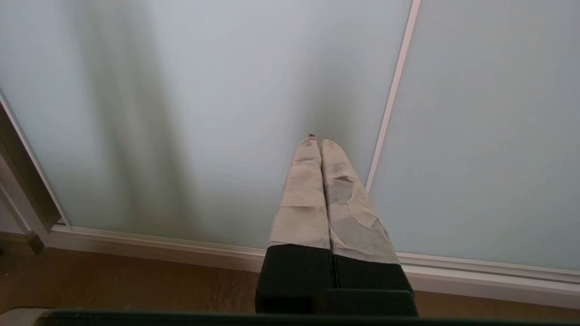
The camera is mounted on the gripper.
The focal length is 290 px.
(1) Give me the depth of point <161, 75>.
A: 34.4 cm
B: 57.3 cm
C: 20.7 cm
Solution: B: 57.3 cm
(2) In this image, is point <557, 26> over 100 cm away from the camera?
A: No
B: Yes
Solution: A: No
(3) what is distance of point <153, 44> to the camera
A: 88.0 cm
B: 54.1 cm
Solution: B: 54.1 cm
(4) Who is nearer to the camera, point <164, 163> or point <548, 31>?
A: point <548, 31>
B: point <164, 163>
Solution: A: point <548, 31>
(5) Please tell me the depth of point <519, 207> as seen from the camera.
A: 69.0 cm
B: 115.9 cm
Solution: A: 69.0 cm
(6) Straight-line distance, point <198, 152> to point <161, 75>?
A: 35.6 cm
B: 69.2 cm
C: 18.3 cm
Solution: C: 18.3 cm
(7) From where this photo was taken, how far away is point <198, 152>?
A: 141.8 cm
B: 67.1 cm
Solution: B: 67.1 cm
